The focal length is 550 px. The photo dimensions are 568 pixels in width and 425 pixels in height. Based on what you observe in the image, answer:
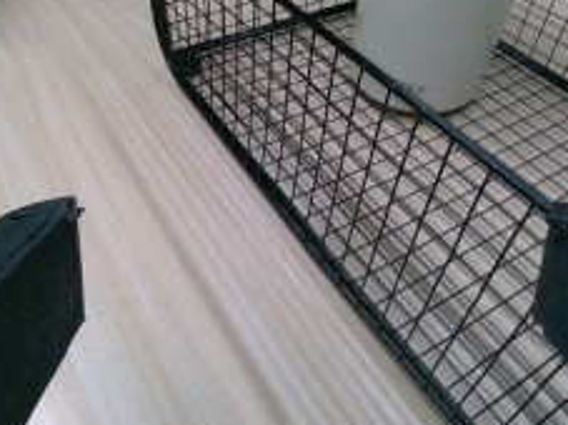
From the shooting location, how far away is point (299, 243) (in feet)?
0.825

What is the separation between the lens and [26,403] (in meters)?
0.076

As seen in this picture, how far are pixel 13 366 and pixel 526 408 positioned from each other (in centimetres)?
18.8

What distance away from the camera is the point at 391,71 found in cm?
29.4

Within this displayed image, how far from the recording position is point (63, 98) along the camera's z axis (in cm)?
31.1

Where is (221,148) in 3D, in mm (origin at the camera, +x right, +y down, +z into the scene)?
(-34, -35, 291)

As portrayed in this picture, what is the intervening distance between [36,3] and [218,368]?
0.319 meters

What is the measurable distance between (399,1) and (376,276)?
135 mm

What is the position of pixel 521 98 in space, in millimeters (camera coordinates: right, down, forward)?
(143, -69, 331)

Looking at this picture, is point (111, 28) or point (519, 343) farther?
point (111, 28)

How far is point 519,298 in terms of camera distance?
0.775ft

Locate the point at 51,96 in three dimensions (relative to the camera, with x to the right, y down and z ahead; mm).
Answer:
(-138, -69, 312)

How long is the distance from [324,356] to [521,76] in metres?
0.238

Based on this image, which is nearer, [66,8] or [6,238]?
[6,238]

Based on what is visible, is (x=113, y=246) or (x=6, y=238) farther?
(x=113, y=246)

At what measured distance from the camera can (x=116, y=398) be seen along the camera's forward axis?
0.199m

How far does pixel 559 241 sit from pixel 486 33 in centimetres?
21.7

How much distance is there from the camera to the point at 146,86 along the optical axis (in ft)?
1.065

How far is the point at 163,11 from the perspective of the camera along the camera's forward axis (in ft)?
1.013

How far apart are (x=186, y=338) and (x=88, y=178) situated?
0.343 feet

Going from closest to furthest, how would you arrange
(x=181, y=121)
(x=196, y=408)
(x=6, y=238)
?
(x=6, y=238)
(x=196, y=408)
(x=181, y=121)

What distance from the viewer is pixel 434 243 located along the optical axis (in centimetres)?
25.4

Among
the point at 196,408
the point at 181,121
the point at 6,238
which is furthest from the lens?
the point at 181,121
